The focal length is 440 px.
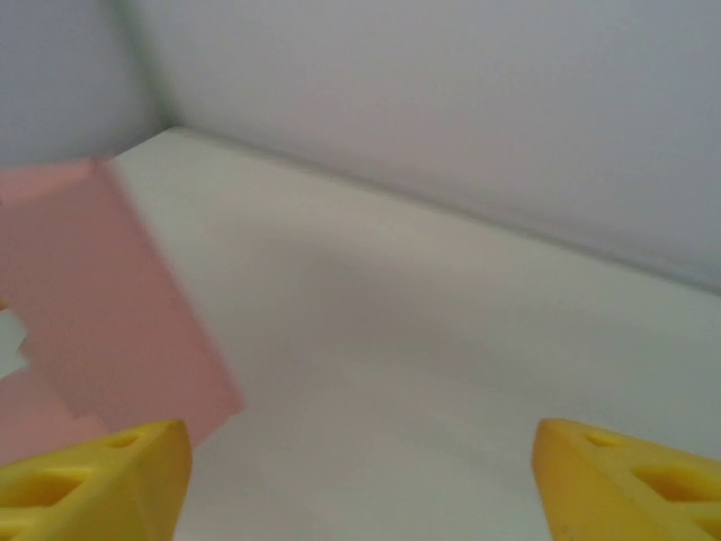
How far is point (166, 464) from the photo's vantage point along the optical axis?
0.272 ft

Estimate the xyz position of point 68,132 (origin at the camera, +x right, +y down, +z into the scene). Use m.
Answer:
(-0.492, -0.230, 0.728)

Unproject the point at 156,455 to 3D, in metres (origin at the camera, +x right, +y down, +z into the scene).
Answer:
(-0.037, 0.034, 0.079)

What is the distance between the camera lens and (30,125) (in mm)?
685

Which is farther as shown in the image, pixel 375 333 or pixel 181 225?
pixel 181 225

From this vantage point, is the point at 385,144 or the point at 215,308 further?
the point at 385,144

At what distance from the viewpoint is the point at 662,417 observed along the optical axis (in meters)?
0.352

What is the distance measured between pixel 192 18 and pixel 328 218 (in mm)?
407

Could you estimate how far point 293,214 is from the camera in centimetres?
60.4

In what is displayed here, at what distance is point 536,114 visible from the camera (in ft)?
1.501

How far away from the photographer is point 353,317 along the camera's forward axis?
46.4cm

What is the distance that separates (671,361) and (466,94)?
33.6 centimetres

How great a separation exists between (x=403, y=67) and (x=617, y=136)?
24.7cm

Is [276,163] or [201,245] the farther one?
[276,163]

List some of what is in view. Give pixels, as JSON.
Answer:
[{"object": "pink card", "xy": [103, 306]}]

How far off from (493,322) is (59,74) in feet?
2.466

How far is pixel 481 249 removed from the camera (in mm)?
515

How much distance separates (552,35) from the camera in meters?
0.400
